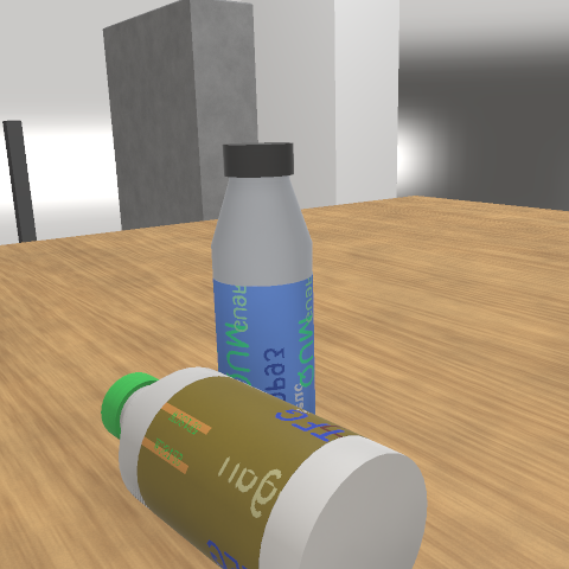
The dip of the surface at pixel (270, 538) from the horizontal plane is 68 deg.
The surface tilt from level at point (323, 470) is 20 deg.
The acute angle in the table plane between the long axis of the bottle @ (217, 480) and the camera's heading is 41 deg.
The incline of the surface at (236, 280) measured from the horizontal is 89 deg.
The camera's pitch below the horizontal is 14 deg.
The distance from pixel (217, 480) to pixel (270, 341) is 8 centimeters.
